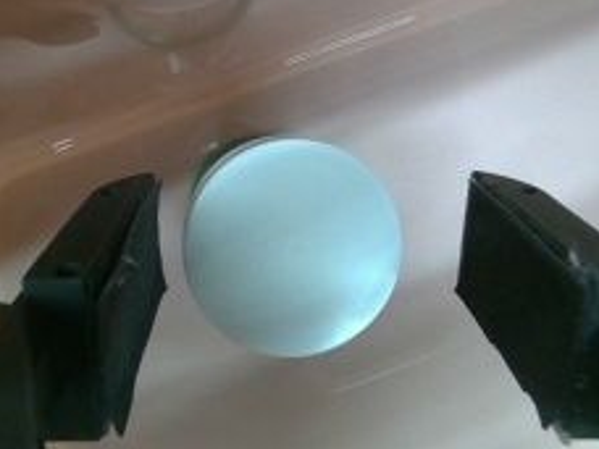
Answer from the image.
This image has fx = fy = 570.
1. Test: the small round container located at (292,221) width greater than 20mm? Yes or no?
Yes.
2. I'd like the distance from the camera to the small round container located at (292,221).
102mm.
